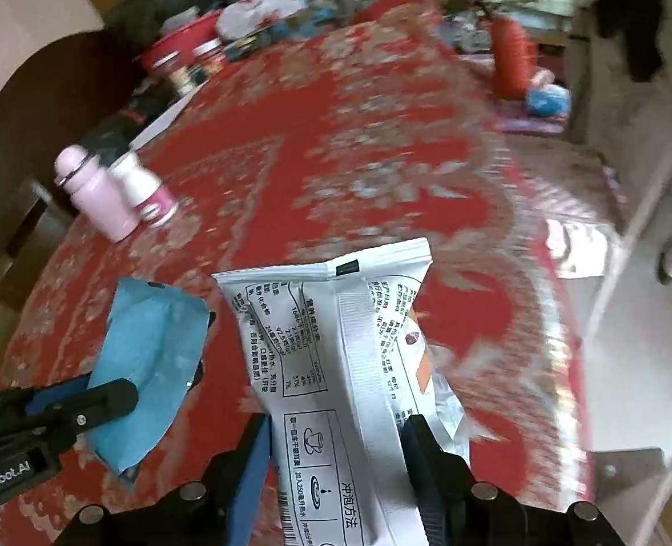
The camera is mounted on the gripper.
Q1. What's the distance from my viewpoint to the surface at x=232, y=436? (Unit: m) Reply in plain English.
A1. The distance from the camera to the surface at x=232, y=436 comes out to 0.215 m.

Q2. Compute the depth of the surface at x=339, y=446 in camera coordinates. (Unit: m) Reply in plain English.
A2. The depth of the surface at x=339, y=446 is 0.095 m.

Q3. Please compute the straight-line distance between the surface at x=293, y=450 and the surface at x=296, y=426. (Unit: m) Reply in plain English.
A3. Measured in 3D, the distance from the surface at x=293, y=450 to the surface at x=296, y=426 is 0.008 m.

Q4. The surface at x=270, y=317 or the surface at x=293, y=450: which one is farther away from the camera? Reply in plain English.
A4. Ranking the surface at x=270, y=317 and the surface at x=293, y=450 by depth, the farther comes out as the surface at x=270, y=317.

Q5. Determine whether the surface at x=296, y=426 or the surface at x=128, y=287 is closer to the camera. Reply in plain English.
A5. In the comparison between the surface at x=296, y=426 and the surface at x=128, y=287, the closer to the camera is the surface at x=296, y=426.

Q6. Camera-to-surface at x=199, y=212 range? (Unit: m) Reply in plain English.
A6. From the viewpoint of this photo, the surface at x=199, y=212 is 0.421 m away.

